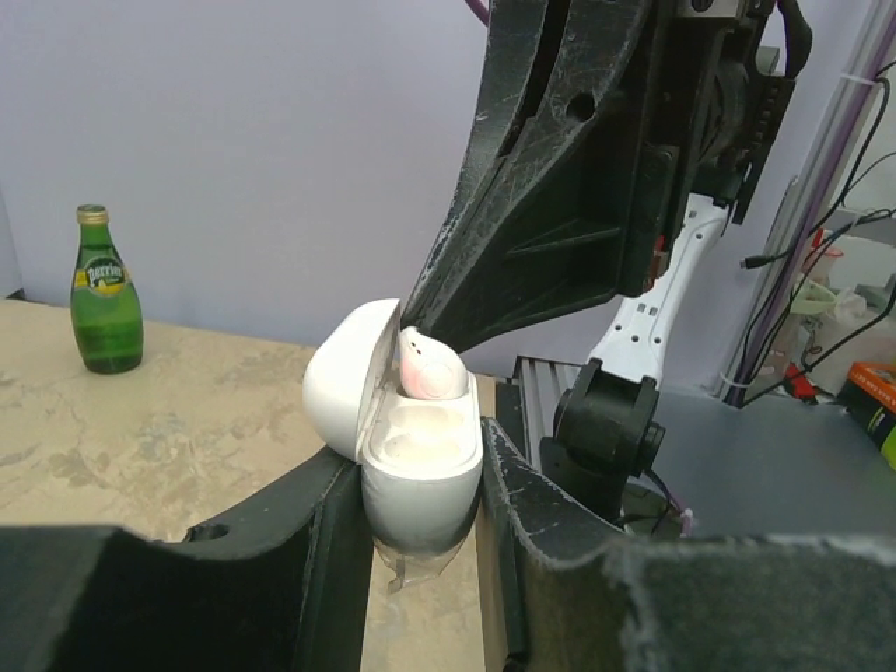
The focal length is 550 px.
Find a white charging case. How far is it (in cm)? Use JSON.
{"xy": [417, 448], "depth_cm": 10.5}
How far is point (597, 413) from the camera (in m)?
0.449
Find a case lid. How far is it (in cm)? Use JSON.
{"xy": [346, 370], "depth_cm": 10.2}
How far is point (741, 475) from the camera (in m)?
0.613
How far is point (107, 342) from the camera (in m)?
0.602
